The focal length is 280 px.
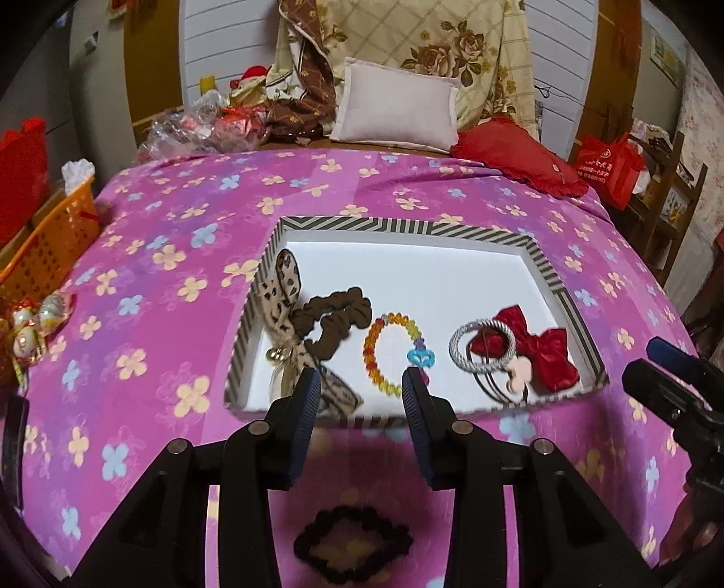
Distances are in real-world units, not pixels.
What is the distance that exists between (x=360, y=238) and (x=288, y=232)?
87 millimetres

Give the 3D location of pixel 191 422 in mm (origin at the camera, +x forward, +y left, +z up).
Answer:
(178, 137, -94)

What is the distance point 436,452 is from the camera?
6.7 cm

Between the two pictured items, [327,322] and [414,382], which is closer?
[414,382]

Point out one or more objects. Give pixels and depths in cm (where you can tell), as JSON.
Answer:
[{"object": "red bow", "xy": [543, 351], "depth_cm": 21.6}, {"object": "red cushion", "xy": [521, 156], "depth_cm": 58.4}, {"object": "dark scrunchie", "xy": [353, 545]}, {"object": "orange basket", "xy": [50, 247]}, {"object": "coloured bead bracelet", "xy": [385, 353]}, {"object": "white pillow", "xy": [398, 109], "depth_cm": 70.6}]

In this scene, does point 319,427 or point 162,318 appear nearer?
point 319,427

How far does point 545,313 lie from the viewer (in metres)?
0.28

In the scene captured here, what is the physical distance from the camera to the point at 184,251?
306 millimetres

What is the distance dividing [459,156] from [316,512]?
0.85 metres

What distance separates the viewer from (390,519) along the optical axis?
0.476 ft

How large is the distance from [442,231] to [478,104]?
822mm

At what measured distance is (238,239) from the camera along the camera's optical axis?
13.09 inches

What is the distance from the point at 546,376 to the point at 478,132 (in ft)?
2.60

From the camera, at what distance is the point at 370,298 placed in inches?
10.79

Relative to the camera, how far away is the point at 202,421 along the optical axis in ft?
0.59

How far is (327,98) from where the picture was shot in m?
0.71

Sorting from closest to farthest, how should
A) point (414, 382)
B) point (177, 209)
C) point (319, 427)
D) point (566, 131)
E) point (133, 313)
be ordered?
1. point (414, 382)
2. point (319, 427)
3. point (133, 313)
4. point (177, 209)
5. point (566, 131)

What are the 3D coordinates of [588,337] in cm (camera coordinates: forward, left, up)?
(21.5, -23.2, -3.4)
